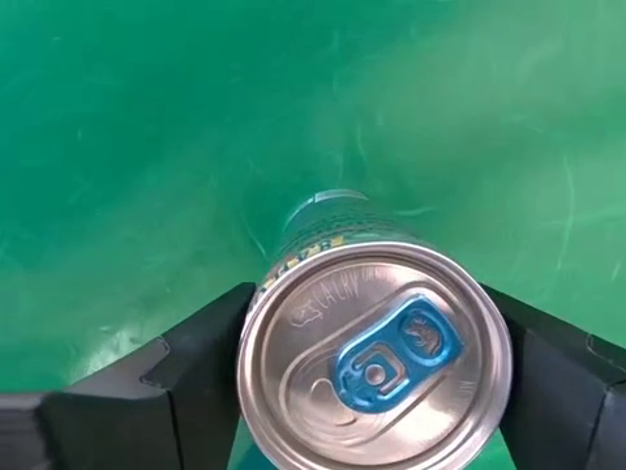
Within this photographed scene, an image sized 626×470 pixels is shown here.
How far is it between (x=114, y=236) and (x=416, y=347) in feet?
0.636

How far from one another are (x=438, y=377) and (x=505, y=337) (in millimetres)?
15

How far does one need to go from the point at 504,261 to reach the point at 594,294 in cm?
5.0

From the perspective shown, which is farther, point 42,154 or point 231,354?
point 42,154

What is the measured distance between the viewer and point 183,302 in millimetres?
230

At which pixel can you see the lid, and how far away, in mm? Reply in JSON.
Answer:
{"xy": [374, 350], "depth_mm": 80}

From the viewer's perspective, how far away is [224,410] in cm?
8.2

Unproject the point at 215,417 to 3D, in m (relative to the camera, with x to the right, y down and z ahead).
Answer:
(-0.018, 0.033, 0.077)

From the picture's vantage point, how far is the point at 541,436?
2.89 inches

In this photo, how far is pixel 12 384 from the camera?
0.248 metres

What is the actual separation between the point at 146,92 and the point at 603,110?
0.222 m

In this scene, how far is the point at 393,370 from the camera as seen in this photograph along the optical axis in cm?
8.1

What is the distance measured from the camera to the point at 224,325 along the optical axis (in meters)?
0.082

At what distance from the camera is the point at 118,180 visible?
22.2 centimetres

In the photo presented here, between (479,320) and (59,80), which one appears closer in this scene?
(479,320)

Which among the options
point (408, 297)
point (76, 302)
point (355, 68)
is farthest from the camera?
point (76, 302)

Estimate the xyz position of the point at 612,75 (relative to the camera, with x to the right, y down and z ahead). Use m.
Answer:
(0.142, -0.076, 0.192)

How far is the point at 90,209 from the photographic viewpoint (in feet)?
0.741
